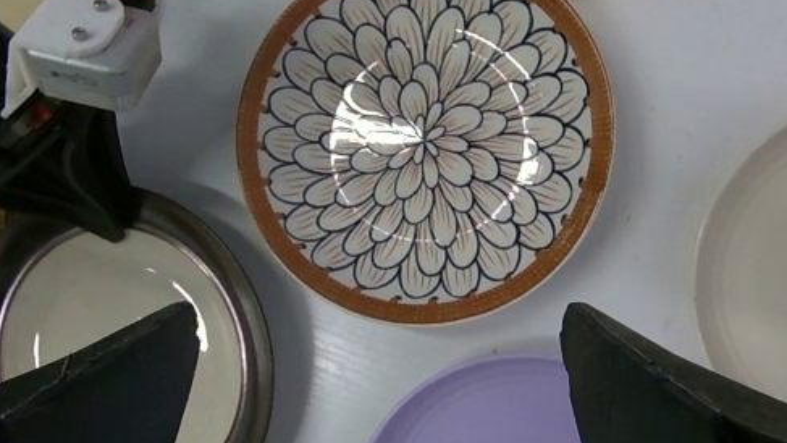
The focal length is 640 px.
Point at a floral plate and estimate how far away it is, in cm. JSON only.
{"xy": [425, 130], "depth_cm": 36.5}
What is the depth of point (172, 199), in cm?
40.5
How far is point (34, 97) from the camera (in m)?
0.282
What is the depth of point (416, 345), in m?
0.372
